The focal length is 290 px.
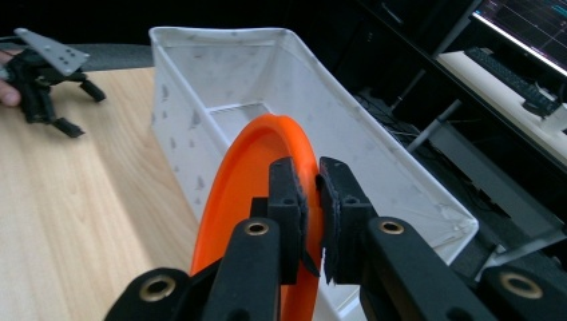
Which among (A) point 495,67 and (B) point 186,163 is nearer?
(B) point 186,163

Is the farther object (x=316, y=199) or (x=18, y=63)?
(x=18, y=63)

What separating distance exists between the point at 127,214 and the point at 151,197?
0.043 metres

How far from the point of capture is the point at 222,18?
1.527 meters

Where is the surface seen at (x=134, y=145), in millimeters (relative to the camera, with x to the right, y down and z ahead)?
(-259, -28, 506)

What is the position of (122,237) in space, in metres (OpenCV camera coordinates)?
(-0.226, 0.108, 0.408)

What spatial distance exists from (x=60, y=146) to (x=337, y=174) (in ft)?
1.684

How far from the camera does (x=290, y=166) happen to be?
115 mm

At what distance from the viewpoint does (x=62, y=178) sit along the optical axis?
0.428 m

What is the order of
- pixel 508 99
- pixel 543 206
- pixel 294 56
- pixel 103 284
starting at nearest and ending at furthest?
pixel 103 284 < pixel 294 56 < pixel 508 99 < pixel 543 206

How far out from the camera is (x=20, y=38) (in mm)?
405

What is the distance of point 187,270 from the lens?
0.411 metres

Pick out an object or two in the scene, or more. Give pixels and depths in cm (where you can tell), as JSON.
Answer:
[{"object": "bin", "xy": [221, 80], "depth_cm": 57.2}, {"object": "plate", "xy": [250, 177]}]

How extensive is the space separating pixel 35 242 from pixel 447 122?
1.837m

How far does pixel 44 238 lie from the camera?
37.4 centimetres

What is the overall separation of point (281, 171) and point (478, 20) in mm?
1924

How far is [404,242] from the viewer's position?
6.6 centimetres

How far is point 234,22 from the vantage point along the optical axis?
5.195 feet
